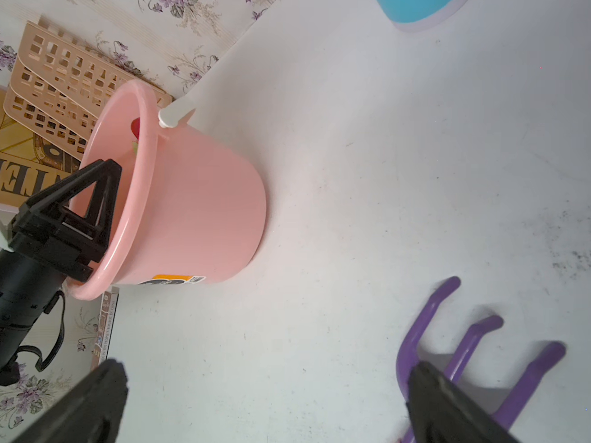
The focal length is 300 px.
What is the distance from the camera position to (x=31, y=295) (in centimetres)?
23.9

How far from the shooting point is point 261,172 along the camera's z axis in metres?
0.41

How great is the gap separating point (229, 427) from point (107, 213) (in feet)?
0.89

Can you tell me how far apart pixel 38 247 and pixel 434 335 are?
31.9 centimetres

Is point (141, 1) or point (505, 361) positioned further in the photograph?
point (141, 1)

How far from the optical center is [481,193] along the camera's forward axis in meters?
0.25

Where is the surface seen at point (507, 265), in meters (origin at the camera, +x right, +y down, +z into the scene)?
(0.144, 0.028, 0.232)

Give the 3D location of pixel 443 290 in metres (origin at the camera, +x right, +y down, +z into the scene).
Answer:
(0.110, 0.048, 0.249)

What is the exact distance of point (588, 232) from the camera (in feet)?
0.69

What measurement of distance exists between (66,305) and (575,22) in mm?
942

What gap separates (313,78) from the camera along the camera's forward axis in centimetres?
38.2

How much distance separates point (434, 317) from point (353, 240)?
0.297 feet

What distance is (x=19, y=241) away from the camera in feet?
0.70

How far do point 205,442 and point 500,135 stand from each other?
44.2 centimetres

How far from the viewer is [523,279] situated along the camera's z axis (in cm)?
22.5

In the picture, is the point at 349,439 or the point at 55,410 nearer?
the point at 55,410

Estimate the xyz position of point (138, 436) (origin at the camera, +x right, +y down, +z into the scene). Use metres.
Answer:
(-0.263, 0.331, 0.491)

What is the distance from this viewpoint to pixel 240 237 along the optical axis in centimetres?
34.7

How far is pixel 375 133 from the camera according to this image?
314 millimetres

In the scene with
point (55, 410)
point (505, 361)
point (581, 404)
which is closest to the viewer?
point (55, 410)

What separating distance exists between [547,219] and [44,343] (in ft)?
2.91

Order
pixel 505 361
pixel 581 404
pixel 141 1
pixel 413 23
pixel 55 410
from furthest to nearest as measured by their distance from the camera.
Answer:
pixel 141 1 > pixel 413 23 > pixel 505 361 > pixel 581 404 > pixel 55 410

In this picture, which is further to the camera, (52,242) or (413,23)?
(413,23)
